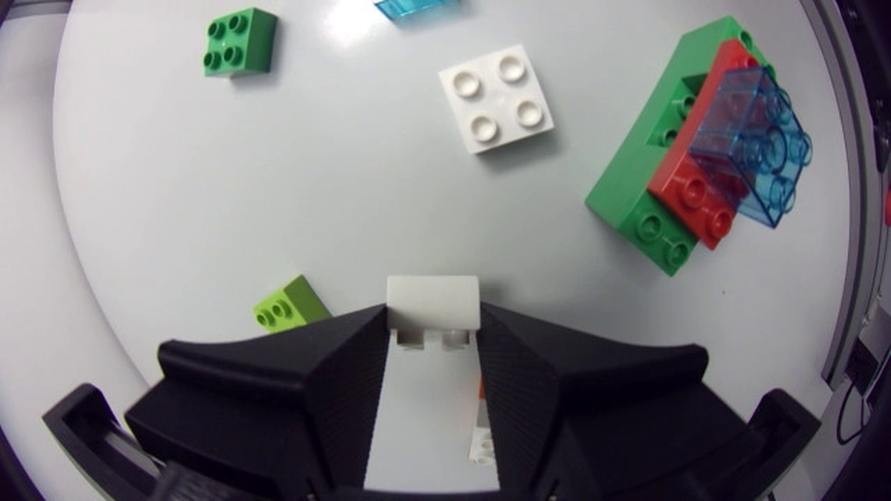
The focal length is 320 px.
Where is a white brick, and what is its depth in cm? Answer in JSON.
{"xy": [433, 298], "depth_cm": 10.3}
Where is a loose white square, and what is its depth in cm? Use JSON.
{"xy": [500, 100], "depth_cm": 9.7}
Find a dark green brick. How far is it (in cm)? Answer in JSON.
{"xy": [240, 41], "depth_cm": 10.7}
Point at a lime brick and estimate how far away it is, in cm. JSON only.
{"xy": [294, 298], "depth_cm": 14.4}
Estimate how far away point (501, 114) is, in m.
0.098
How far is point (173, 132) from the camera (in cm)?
15.0
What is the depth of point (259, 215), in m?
0.152
